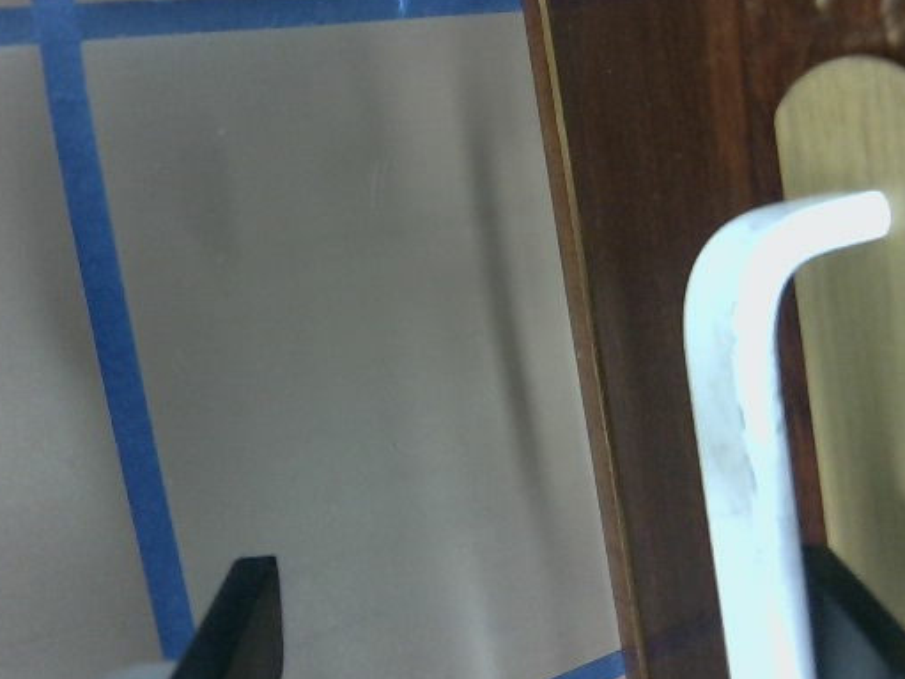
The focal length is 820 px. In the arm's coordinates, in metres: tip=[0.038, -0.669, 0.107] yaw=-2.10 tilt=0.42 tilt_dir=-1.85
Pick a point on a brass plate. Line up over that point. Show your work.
Brass plate: pixel (858, 121)
Spot straight below the gripper: (364, 455)
Offset right in the image ≈ 0.054 m
Offset up in the image ≈ 0.085 m
Image right, in the arm's axes = (cos(yaw), sin(yaw)) = (cos(-2.10), sin(-2.10)) = (-0.505, -0.863)
Image up, in the arm's axes = (-sin(yaw), cos(yaw)) = (0.863, -0.505)
Move = offset right · image right + offset up · image up = 0.054 · (-0.505, -0.863) + 0.085 · (0.863, -0.505) = (0.046, -0.090) m
Target = tip + move = (0.038, -0.669) + (0.046, -0.090) = (0.084, -0.759) m
Distance to move = √(0.046² + (-0.090)²) = 0.101 m
Lined up before moving (within 0.02 m)? 0.101 ≥ 0.02, so no
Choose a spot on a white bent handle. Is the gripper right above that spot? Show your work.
White bent handle: pixel (744, 268)
Spot straight below the gripper: (364, 455)
Offset right in the image ≈ 0.025 m
Offset up in the image ≈ 0.059 m
Image right, in the arm's axes = (cos(yaw), sin(yaw)) = (cos(-2.10), sin(-2.10)) = (-0.505, -0.863)
Image up, in the arm's axes = (-sin(yaw), cos(yaw)) = (0.863, -0.505)
Move = offset right · image right + offset up · image up = 0.025 · (-0.505, -0.863) + 0.059 · (0.863, -0.505) = (0.038, -0.051) m
Target = tip + move = (0.038, -0.669) + (0.038, -0.051) = (0.076, -0.720) m
Distance to move = √(0.038² + (-0.051)²) = 0.064 m
Lined up (within 0.02 m)? 0.064 ≥ 0.02, so no
